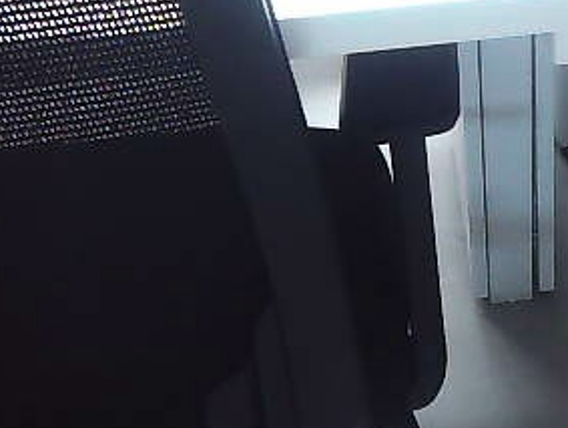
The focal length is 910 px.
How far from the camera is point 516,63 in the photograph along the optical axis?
3.632 ft

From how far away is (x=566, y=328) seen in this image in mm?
1315

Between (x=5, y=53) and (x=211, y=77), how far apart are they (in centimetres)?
9.1

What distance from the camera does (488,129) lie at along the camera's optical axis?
1.18 m

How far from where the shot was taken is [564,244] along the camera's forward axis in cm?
144.0

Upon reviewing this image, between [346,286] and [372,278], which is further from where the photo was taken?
[372,278]

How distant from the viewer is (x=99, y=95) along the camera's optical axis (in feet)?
1.45

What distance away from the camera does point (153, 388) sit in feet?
1.92

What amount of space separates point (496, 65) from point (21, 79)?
30.83 inches

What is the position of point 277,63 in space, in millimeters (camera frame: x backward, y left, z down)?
(-412, 3, -67)

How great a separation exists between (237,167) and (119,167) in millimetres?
62

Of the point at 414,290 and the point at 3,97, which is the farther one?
the point at 414,290

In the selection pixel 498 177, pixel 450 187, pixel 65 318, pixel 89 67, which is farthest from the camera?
pixel 450 187

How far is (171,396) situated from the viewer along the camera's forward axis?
0.59 meters

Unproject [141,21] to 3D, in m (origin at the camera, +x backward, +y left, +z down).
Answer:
(-0.407, 0.062, -0.084)

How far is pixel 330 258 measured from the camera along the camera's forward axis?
0.49 m

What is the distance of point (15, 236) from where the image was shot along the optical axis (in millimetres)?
511

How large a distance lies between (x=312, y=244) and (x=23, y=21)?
0.576ft

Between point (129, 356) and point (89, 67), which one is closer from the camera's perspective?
point (89, 67)

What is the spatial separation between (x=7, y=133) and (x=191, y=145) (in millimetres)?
86

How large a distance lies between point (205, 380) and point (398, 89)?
220 millimetres

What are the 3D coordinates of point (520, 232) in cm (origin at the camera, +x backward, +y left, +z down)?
(-129.6, -34.0, 2.9)

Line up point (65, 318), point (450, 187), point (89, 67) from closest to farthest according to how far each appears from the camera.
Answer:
point (89, 67), point (65, 318), point (450, 187)
